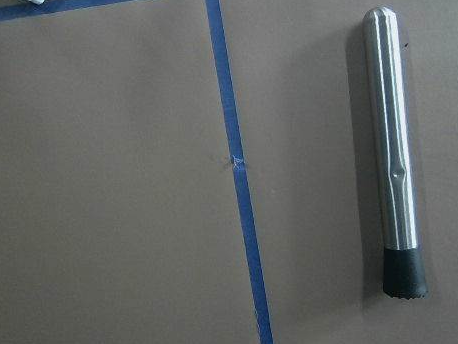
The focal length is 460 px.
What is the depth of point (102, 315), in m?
0.353
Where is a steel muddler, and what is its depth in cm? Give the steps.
Location: (391, 153)
Edges: (374, 8), (406, 298)
Size in the image = sqrt((406 - 374)**2 + (298 - 8)**2) = 292 px
Real size ~ 21.2 cm
Distance = focal length * real size / size in the image = 460 * 21.2 / 292 = 33.4 cm
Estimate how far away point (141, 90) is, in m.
0.341
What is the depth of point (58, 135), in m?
0.342
